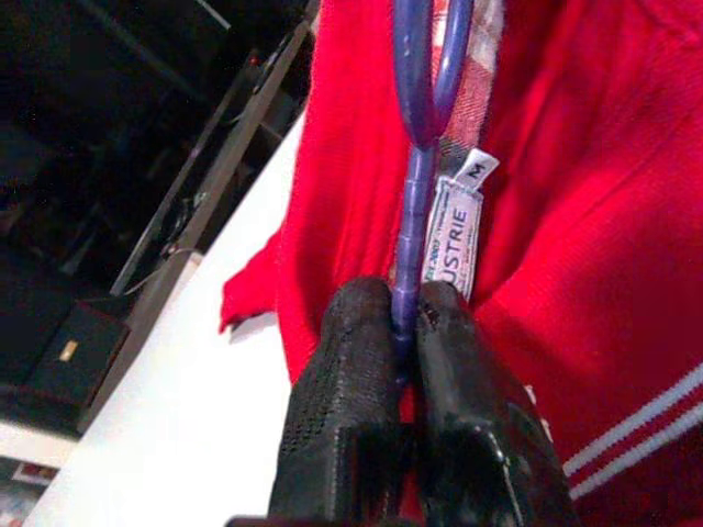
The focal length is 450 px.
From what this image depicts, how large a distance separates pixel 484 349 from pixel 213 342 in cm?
45.3

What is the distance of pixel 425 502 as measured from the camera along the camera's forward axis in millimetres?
64

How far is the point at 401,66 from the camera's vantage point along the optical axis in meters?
0.06

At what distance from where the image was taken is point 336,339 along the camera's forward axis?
0.224ft

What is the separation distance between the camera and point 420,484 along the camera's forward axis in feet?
0.21

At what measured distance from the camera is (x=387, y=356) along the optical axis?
67 millimetres

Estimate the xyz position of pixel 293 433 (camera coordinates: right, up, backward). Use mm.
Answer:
(-9, -23, -61)

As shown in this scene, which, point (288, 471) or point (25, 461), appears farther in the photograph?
point (25, 461)

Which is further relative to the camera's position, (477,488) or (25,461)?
(25,461)

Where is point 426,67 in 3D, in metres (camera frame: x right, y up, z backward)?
(0.010, 0.029, -0.064)

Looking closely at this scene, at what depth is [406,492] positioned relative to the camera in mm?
67

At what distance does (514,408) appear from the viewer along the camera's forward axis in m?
0.06

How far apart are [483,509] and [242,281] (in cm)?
39.7

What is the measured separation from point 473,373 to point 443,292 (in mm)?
21

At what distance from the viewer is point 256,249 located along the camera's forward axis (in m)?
0.52

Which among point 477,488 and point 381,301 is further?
point 381,301

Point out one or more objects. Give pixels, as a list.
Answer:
- hanger [416, 210]

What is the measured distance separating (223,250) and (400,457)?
586 mm
